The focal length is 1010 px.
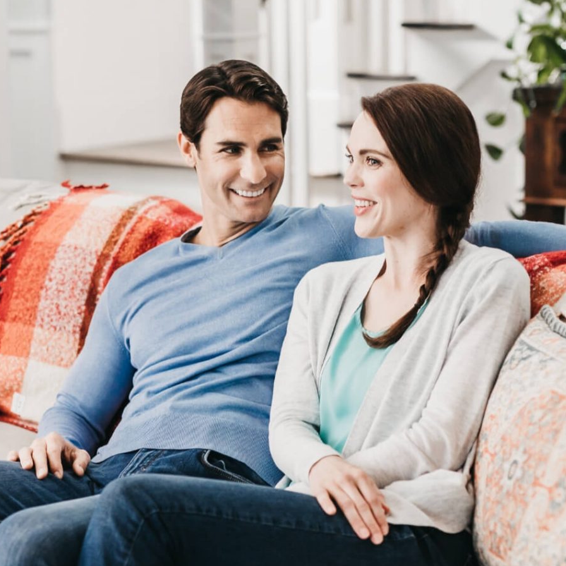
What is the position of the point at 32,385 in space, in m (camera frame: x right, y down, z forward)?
(-0.53, 0.21, 2.12)

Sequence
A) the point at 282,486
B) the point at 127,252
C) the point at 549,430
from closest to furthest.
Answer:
the point at 549,430
the point at 282,486
the point at 127,252

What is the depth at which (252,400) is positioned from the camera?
1.69 meters

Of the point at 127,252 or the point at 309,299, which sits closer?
the point at 309,299

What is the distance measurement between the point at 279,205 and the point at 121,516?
2.63ft

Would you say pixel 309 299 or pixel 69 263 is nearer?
pixel 309 299

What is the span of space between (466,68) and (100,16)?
220 centimetres

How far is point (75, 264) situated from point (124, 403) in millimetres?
360

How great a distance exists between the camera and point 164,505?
1.29 m

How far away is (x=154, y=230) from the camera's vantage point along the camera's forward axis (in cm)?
211

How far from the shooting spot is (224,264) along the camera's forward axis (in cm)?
183

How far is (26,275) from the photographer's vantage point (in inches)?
86.4

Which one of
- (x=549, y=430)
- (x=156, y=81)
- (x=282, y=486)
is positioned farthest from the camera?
(x=156, y=81)

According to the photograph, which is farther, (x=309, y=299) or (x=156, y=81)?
(x=156, y=81)

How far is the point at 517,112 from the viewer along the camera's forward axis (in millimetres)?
3513

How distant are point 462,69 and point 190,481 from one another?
2.45 metres

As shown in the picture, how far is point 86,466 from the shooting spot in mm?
1708

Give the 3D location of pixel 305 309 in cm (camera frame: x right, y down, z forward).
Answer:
(4, 4, 161)

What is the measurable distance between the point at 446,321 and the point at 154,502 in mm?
478

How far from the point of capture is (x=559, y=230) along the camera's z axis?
1.67m

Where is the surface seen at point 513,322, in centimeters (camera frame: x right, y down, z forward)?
(33, 6, 142)

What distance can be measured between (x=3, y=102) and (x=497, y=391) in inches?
114

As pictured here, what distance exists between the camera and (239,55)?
4.12m
